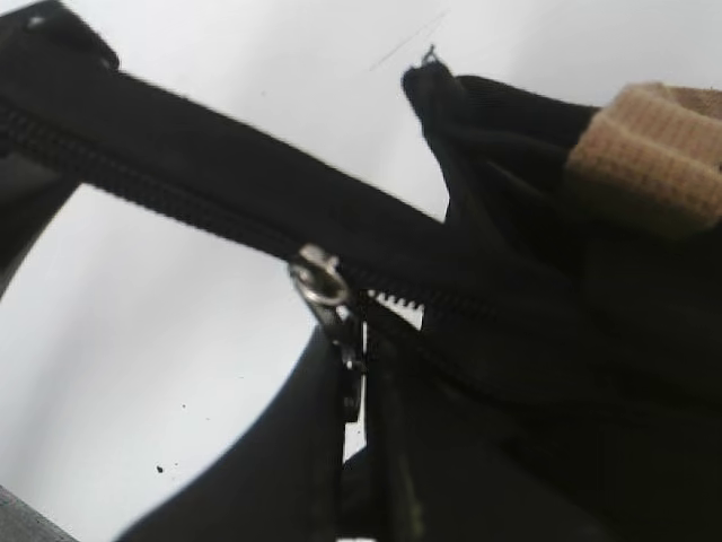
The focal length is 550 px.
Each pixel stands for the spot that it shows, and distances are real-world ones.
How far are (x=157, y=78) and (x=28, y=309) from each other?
173mm

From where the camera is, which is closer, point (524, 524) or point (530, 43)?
point (524, 524)

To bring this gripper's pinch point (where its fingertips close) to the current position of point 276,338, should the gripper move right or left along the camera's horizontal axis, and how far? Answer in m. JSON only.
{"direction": "left", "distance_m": 0.047}

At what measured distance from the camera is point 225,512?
0.059 meters

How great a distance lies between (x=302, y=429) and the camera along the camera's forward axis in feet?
0.256

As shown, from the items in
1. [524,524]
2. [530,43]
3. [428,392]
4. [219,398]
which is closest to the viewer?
[524,524]

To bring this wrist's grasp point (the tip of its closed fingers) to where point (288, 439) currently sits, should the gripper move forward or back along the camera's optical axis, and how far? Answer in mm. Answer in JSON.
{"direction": "back", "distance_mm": 46}

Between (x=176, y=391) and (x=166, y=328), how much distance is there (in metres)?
0.037

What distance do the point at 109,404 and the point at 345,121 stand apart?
223 millimetres

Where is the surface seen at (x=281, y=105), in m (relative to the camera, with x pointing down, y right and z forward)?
(-0.081, -0.046, 0.309)

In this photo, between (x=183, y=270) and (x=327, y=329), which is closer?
(x=327, y=329)

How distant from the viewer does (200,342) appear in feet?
1.053

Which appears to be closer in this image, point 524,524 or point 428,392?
point 524,524

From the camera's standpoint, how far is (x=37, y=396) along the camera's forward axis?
36.0 cm

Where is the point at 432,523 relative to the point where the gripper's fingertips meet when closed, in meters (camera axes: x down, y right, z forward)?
(0.002, 0.008, -0.065)

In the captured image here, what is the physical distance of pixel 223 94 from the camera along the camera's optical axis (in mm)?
322

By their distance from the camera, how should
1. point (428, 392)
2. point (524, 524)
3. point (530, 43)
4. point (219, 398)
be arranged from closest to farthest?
1. point (524, 524)
2. point (428, 392)
3. point (530, 43)
4. point (219, 398)

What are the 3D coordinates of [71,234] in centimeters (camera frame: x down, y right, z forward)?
(-1.0, -18.5, 35.4)

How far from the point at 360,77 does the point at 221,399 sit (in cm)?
19.4

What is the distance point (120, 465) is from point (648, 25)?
1.209ft

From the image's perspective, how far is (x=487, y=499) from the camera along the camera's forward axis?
0.200ft

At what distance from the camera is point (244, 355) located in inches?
12.27

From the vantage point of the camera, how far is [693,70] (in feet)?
0.795

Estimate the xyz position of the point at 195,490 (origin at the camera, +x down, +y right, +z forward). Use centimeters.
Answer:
(2.8, -1.9, 6.4)

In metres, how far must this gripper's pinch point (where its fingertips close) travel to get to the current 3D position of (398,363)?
0.026

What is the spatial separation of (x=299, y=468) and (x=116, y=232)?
31.2cm

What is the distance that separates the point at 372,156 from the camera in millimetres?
290
